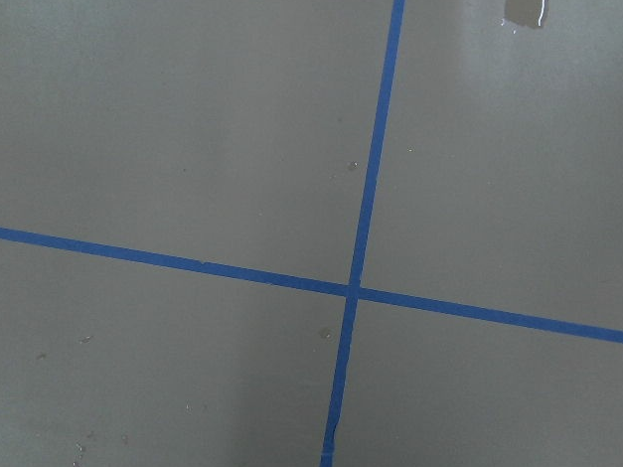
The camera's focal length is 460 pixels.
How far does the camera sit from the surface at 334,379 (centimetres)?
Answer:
The surface at 334,379 sits about 39.3 cm away.
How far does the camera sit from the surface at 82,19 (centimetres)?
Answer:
The surface at 82,19 sits about 42.4 cm away.
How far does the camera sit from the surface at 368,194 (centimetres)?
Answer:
The surface at 368,194 sits about 40.4 cm away.
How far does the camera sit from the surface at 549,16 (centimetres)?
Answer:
The surface at 549,16 sits about 41.0 cm away.
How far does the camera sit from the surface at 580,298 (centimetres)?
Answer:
The surface at 580,298 sits about 39.0 cm away.
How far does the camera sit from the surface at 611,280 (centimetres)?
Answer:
The surface at 611,280 sits about 39.0 cm away.
